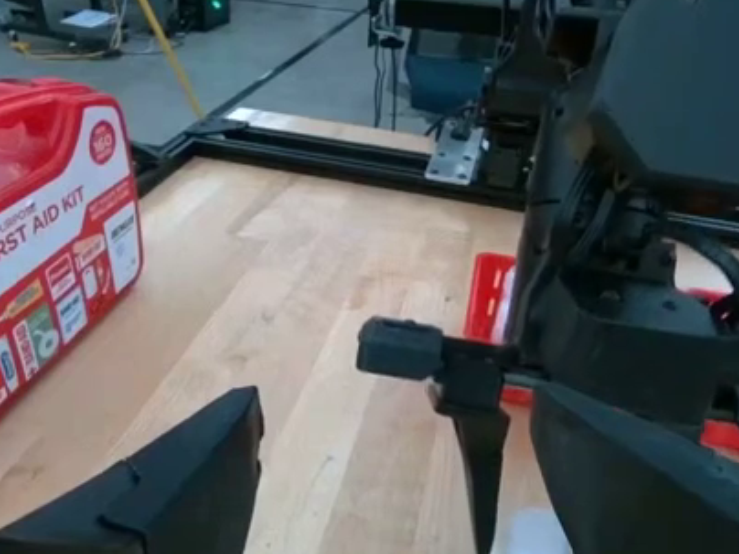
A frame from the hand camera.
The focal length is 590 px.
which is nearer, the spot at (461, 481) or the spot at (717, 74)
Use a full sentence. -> Of the spot at (717, 74) and the spot at (461, 481), the one nearer the lens is the spot at (717, 74).
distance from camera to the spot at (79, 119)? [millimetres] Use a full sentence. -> The distance from the camera to the spot at (79, 119) is 372 millimeters.
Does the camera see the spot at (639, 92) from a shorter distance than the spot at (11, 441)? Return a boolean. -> true
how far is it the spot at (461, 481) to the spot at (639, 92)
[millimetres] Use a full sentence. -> The actual distance between the spot at (461, 481) and the spot at (639, 92) is close to 255 millimeters.
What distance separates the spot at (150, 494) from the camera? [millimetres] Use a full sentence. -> Relative to the camera, the spot at (150, 494) sits at a depth of 63 millimeters.
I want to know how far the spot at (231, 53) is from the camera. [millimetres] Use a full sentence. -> The z-distance from the camera to the spot at (231, 53) is 4044 millimeters.
